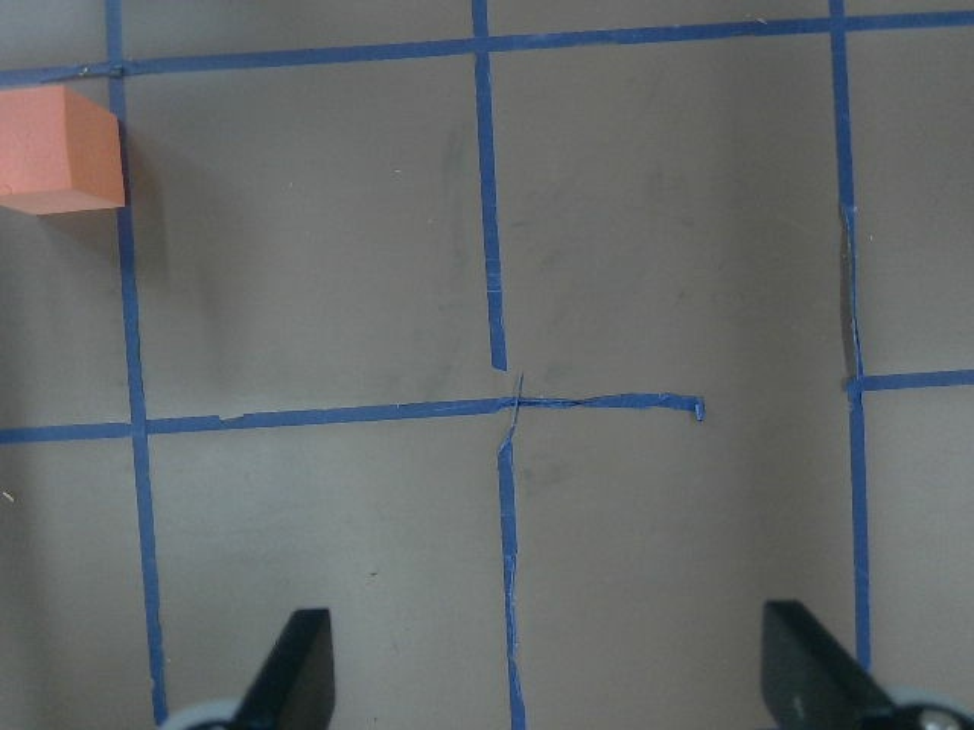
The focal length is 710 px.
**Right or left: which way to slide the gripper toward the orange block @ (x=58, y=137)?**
Left

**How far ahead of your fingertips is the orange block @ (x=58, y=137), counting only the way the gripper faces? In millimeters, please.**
About 267 millimeters

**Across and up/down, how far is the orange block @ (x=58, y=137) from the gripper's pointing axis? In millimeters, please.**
Left 267 millimeters, then up 165 millimeters

